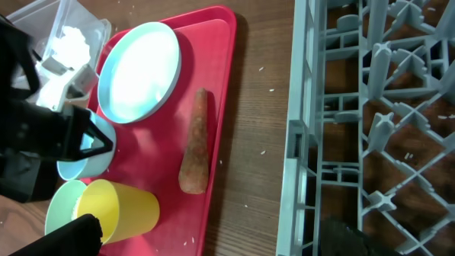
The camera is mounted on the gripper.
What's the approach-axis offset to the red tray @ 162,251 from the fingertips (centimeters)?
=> 16.0 centimeters
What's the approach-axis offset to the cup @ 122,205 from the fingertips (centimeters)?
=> 14.6 centimeters
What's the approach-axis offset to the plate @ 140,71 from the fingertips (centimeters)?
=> 37.3 centimeters
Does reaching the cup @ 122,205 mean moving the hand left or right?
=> left
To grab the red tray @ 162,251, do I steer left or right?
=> left
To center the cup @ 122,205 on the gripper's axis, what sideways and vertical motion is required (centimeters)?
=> left by 9.7 centimeters, down by 11.3 centimeters
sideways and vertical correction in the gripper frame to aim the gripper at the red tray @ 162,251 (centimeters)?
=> left by 6.1 centimeters, down by 20.2 centimeters
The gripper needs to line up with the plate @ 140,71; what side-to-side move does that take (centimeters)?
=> left by 12.3 centimeters
